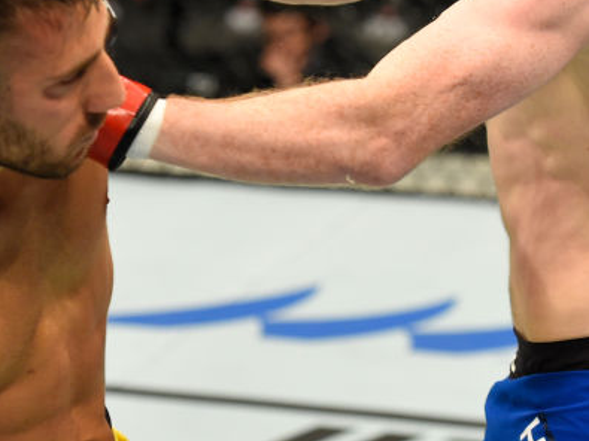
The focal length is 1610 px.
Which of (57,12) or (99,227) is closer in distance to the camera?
(57,12)

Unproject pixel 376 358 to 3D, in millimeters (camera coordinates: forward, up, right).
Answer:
(3350, -282, 167)

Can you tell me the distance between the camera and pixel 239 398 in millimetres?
3160

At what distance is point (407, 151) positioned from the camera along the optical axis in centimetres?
152

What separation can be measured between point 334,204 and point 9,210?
9.86 ft

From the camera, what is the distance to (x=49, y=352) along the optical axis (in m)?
1.55

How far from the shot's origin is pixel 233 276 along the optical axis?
3.84 m

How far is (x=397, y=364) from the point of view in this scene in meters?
3.32

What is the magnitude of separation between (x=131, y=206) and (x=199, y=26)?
1236 millimetres

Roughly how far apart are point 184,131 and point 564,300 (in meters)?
0.49

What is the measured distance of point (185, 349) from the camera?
3.39m

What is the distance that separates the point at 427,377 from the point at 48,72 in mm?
2061

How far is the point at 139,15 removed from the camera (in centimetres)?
540

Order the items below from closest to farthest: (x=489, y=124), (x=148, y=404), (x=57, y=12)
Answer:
(x=57, y=12) < (x=489, y=124) < (x=148, y=404)

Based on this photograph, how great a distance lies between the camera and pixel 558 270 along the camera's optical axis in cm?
170

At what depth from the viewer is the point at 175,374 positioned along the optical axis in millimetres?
3270

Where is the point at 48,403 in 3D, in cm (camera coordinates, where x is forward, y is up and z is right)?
(156, -18, -24)

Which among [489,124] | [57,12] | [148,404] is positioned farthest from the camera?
[148,404]

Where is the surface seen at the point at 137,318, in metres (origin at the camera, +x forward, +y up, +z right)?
(3.56, -0.21, -0.34)

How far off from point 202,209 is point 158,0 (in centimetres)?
132

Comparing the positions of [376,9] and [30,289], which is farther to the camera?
[376,9]

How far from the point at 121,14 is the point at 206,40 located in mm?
302

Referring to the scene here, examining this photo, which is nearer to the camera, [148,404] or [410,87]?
[410,87]
